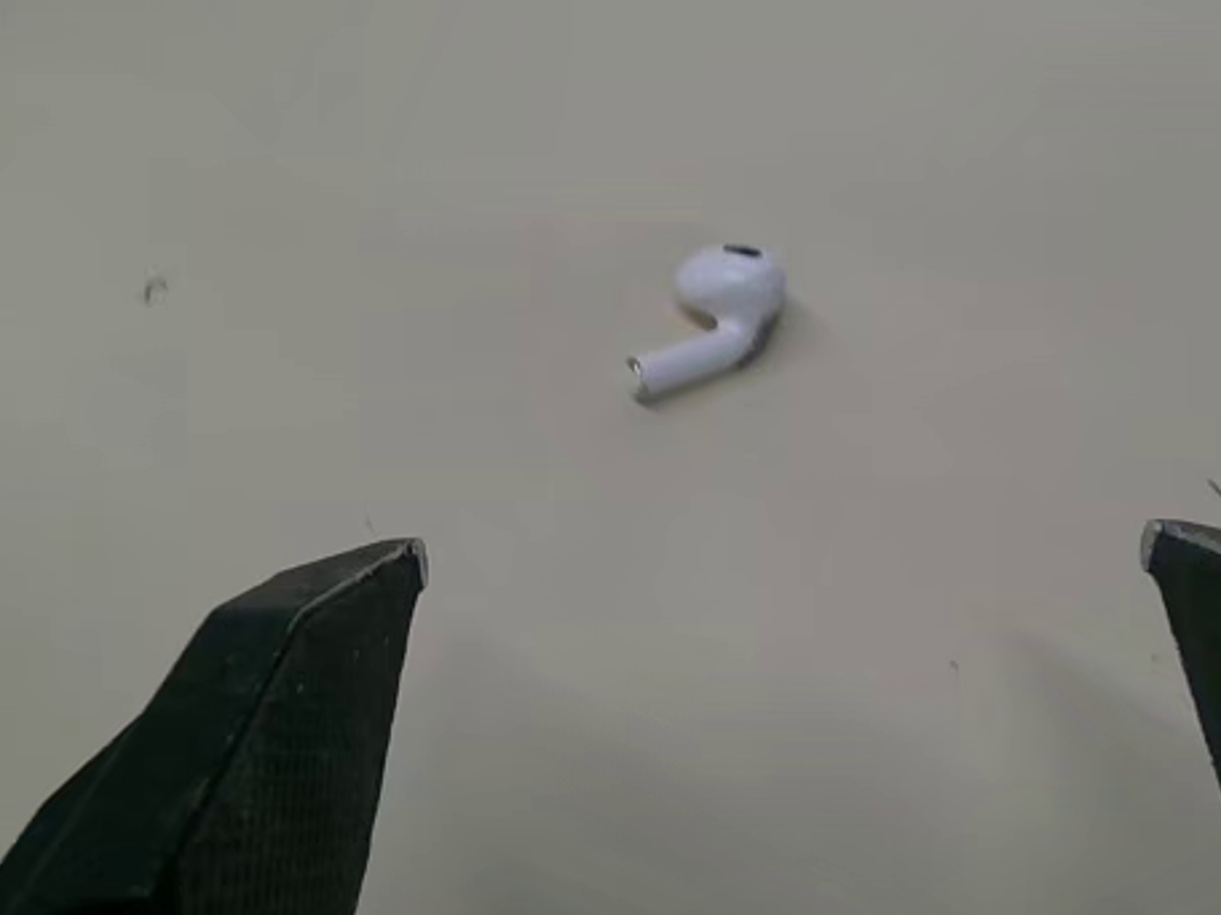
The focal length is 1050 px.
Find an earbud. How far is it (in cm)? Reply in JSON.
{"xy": [735, 284], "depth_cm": 16.8}
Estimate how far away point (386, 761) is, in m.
0.100
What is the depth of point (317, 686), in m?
0.074
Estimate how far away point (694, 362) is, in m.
0.168
